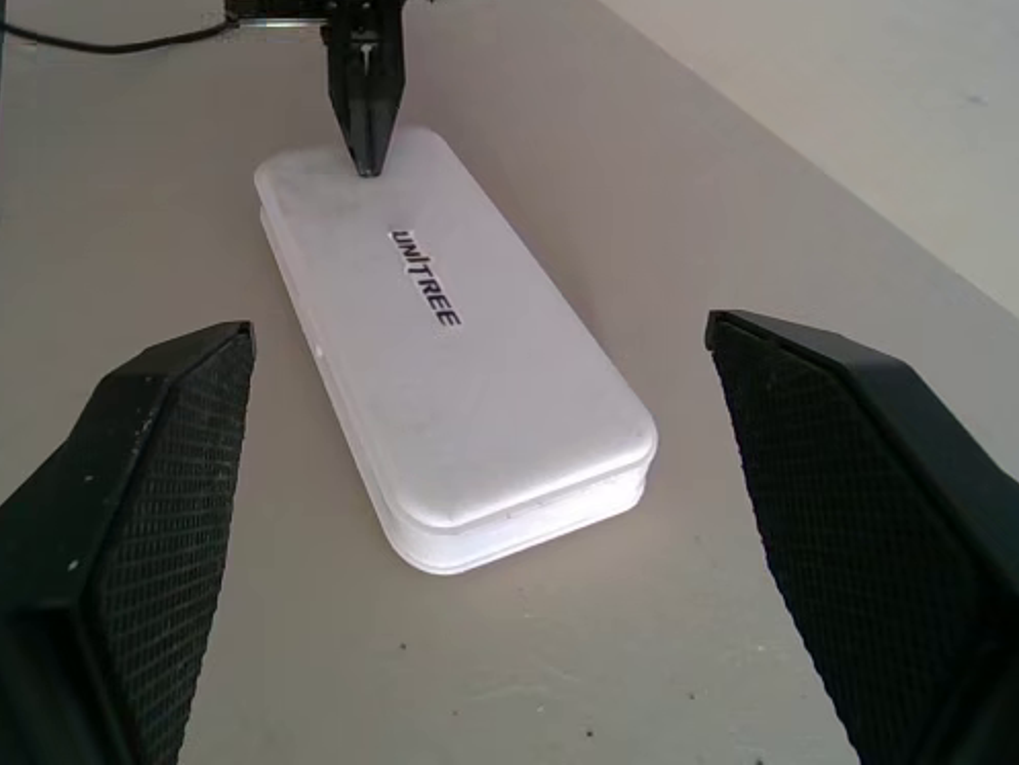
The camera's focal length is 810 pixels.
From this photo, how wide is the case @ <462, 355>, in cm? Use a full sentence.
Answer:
In reality, the case @ <462, 355> is 9.0 centimetres wide.
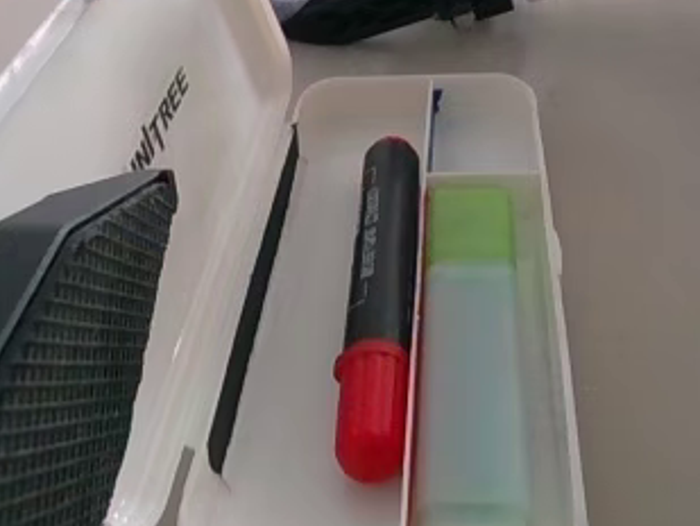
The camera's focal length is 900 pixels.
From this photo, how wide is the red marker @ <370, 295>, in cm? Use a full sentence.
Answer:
In reality, the red marker @ <370, 295> is 1.8 centimetres wide.
